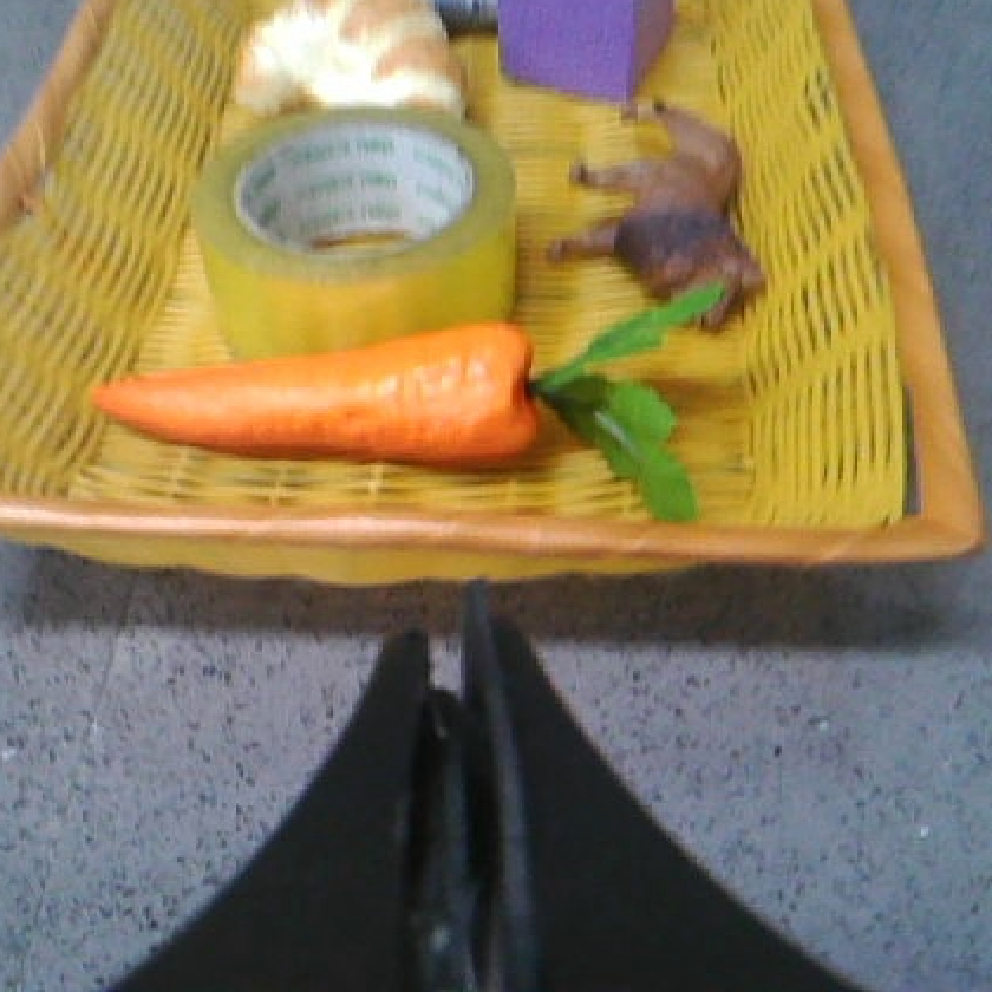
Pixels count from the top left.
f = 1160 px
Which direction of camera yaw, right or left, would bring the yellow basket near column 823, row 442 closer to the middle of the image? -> right
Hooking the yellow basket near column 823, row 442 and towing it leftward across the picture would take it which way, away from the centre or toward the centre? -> toward the centre
